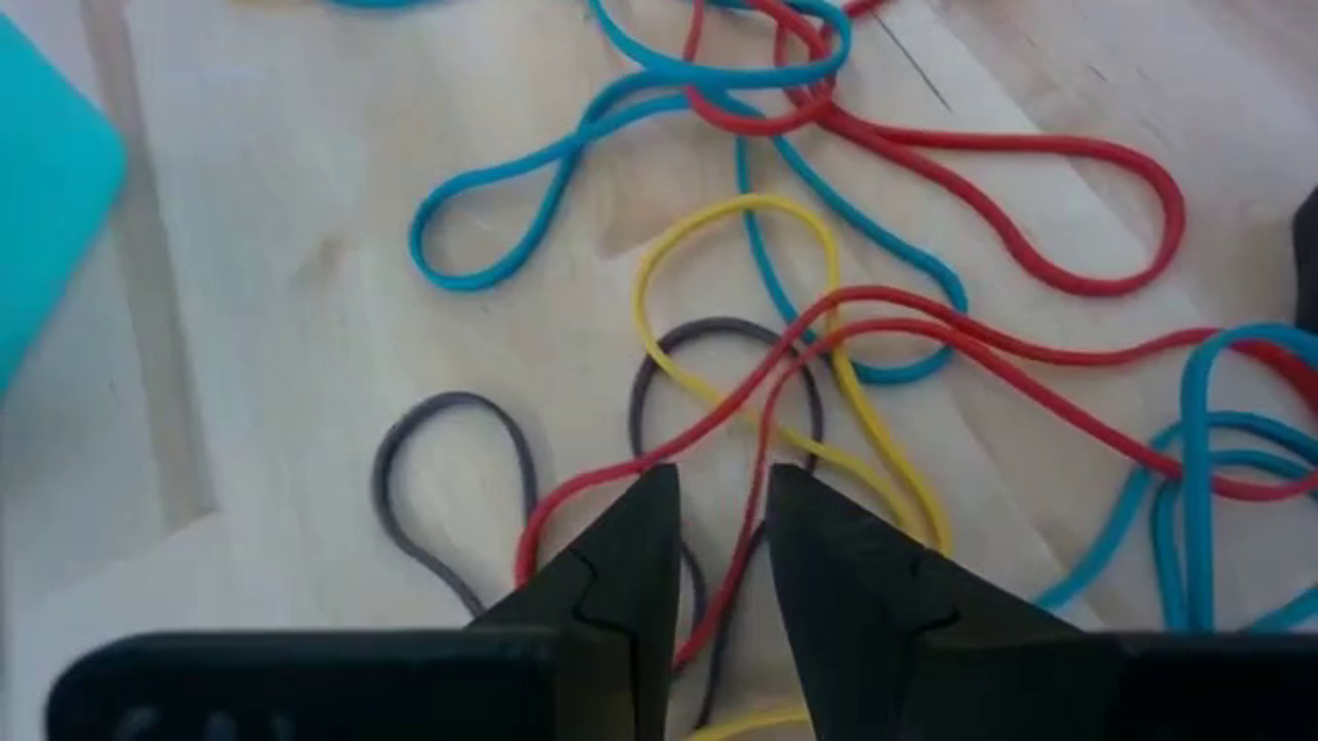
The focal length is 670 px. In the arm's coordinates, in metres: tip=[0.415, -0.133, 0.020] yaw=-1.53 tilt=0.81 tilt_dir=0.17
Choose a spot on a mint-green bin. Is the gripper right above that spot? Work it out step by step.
Mint-green bin: at (62, 151)
Where the gripper would land: (728, 500)
Error right in the image ≈ -0.141 m
Error up in the image ≈ 0.076 m
Image right, in the arm's axes = (cos(yaw), sin(yaw)) = (cos(-1.53), sin(-1.53)) = (0.041, -0.999)
Image up, in the arm's axes = (-sin(yaw), cos(yaw)) = (0.999, 0.041)
Move = error right × image right + error up × image up = -0.141 × (0.041, -0.999) + 0.076 × (0.999, 0.041) = (0.070, 0.144) m
Goal = tip + move = (0.415, -0.133) + (0.070, 0.144) = (0.485, 0.011) m
Distance to move = √(0.070² + 0.144²) = 0.160 m
Lined up (within 0.02 m)? 0.160 ≥ 0.02, so no
